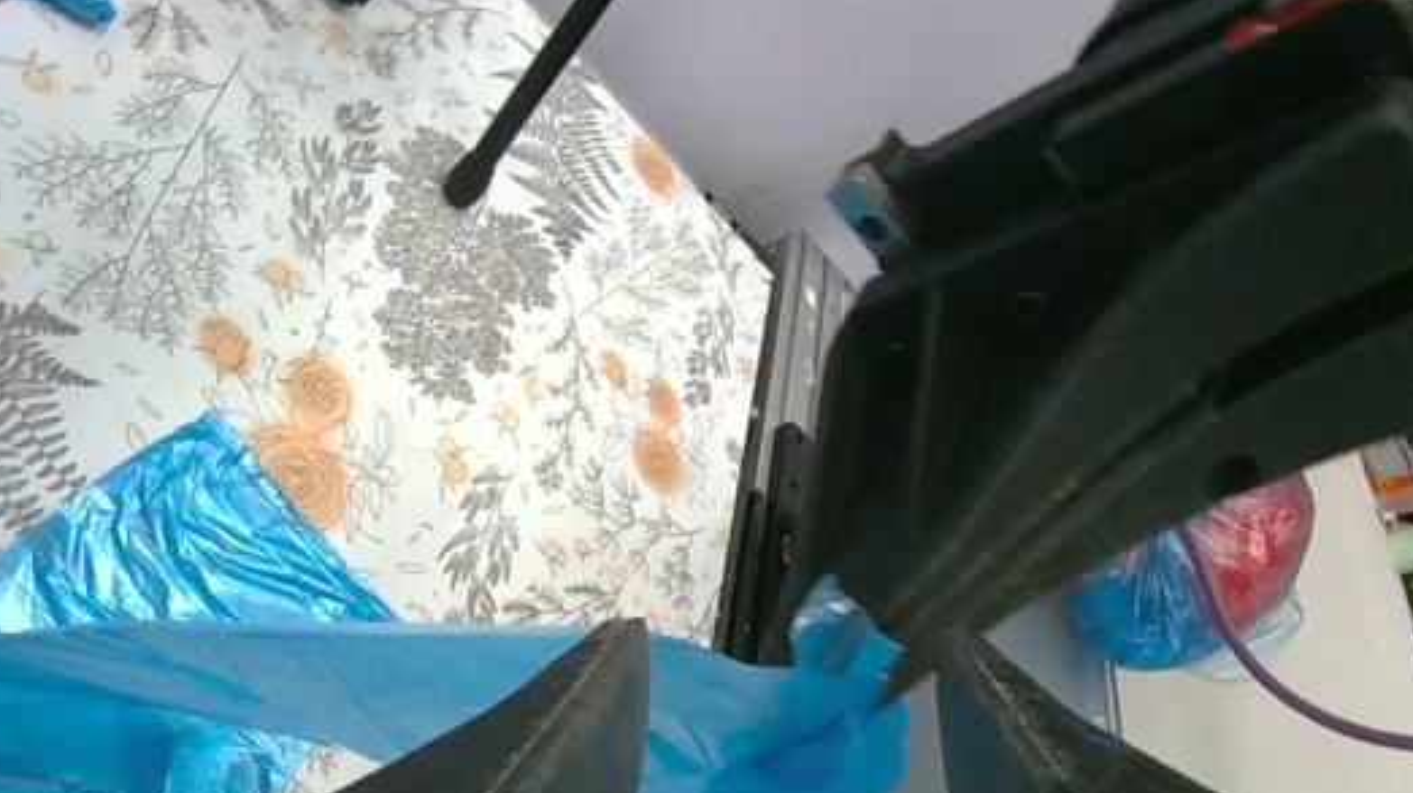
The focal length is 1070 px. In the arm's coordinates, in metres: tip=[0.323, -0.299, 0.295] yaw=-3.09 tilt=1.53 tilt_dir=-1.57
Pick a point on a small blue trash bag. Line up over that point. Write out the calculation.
Small blue trash bag: pixel (772, 751)
Going straight down, the gripper lands at: (673, 691)
Offset right in the picture ≈ 0.019 m
Offset up in the picture ≈ -0.005 m
Picture right, in the arm's axes = (cos(yaw), sin(yaw)) = (cos(-3.09), sin(-3.09)) = (-0.999, -0.052)
Picture up, in the arm's axes = (-sin(yaw), cos(yaw)) = (0.052, -0.999)
Move = offset right * picture right + offset up * picture up = 0.019 * (-0.999, -0.052) + (-0.005) * (0.052, -0.999) = (-0.019, 0.004) m
Target = tip + move = (0.323, -0.299) + (-0.019, 0.004) = (0.304, -0.295) m
Length of the move = sqrt((-0.019)^2 + 0.004^2) = 0.019 m
Already lined up (within 0.02 m)? 0.019 < 0.02, so yes
